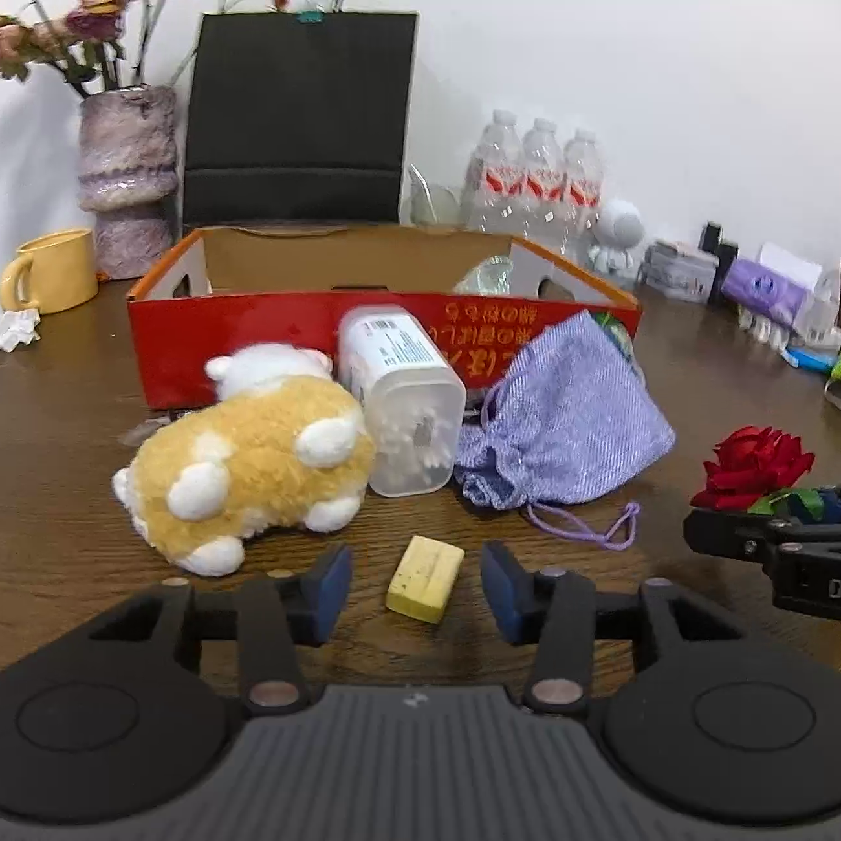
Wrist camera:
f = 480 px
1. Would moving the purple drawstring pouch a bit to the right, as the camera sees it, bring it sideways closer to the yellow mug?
no
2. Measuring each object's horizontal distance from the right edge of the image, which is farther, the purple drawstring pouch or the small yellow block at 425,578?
the small yellow block
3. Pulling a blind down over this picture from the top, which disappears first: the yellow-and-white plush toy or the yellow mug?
the yellow mug
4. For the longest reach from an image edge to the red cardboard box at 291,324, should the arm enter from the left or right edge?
right
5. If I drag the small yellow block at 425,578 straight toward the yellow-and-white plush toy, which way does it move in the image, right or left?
left
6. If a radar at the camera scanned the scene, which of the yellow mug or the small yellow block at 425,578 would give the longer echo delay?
the yellow mug
